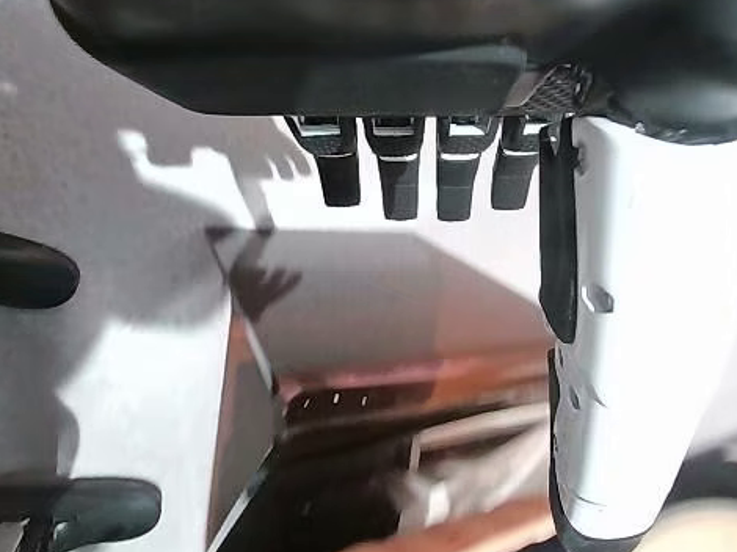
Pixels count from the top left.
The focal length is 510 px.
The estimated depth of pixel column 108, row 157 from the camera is 22 inches.
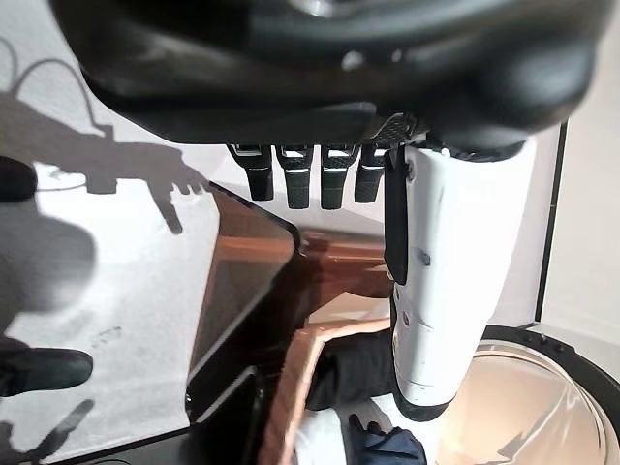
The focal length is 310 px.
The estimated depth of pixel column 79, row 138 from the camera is 18 inches.
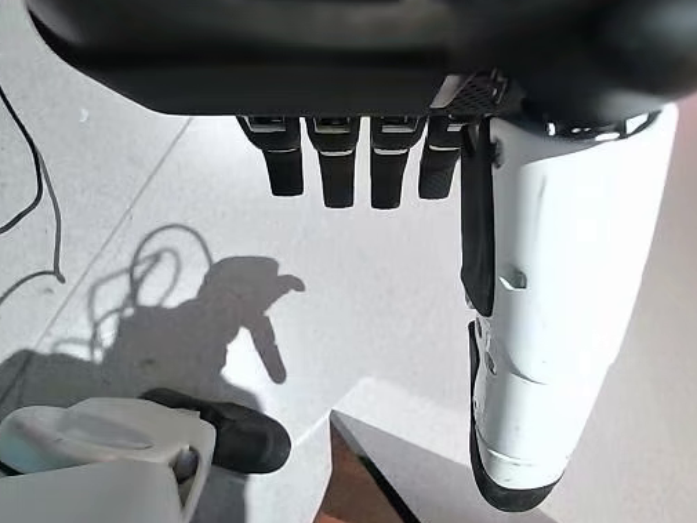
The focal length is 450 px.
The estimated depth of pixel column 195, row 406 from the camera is 21 inches.
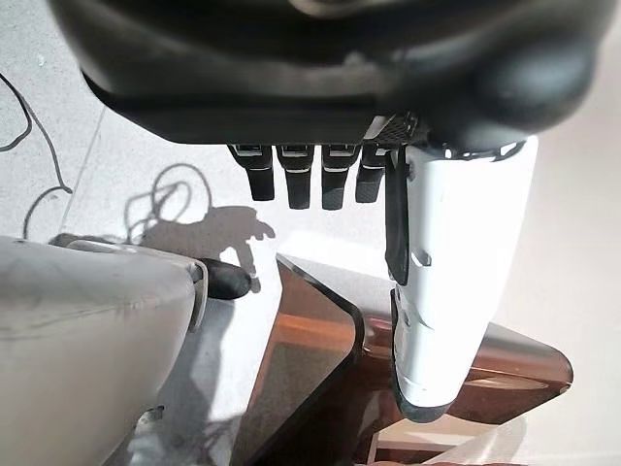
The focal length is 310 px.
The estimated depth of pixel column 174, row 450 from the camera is 19 inches.
